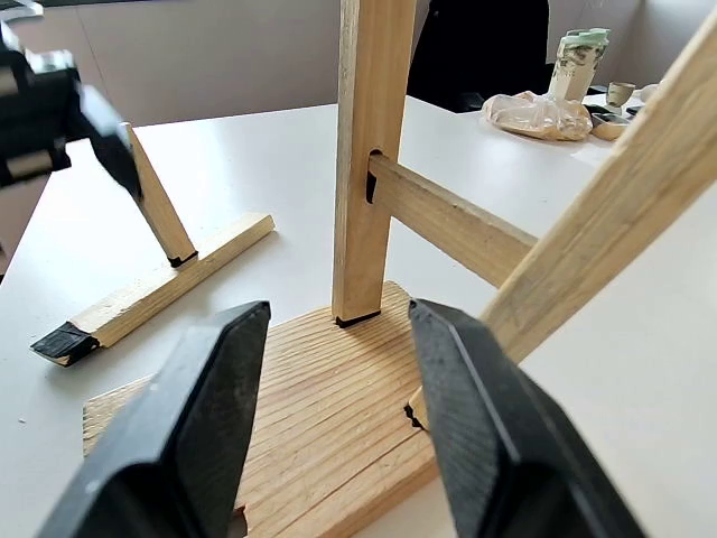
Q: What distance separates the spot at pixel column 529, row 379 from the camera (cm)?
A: Roughly 6.5 cm.
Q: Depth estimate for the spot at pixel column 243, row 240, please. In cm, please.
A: 35.1 cm, roughly.
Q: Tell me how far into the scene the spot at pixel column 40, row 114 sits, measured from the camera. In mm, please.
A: Depth: 192 mm.
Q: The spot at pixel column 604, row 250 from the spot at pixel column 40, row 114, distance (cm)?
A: Looks like 28.2 cm.
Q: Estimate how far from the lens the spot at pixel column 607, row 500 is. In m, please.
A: Around 0.046 m.
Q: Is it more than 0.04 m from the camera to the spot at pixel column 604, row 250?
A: Yes
